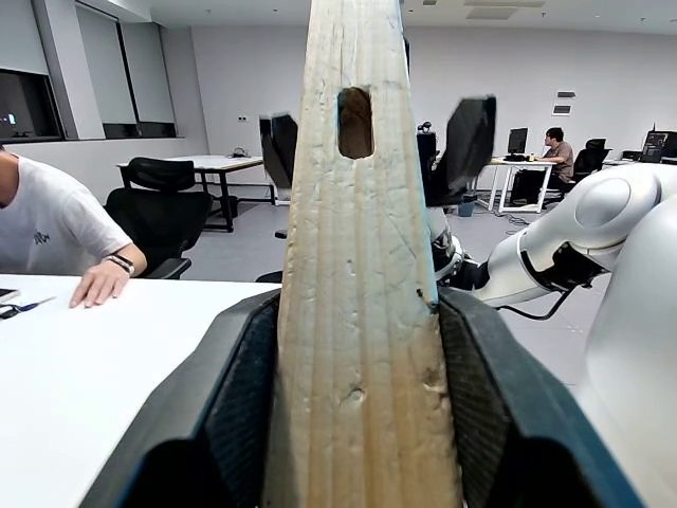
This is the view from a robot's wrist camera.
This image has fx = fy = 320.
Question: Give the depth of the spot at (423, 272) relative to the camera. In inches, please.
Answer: Depth: 3.1 inches.

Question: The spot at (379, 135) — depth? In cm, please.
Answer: 9.5 centimeters or so.

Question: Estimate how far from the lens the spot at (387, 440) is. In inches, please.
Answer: I'd say 2.7 inches.

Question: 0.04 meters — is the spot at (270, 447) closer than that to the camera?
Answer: No.

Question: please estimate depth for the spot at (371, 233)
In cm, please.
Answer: 8.4 centimeters from the camera.

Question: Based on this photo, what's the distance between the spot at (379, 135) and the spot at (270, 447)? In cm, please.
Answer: My estimate is 8.6 centimeters.

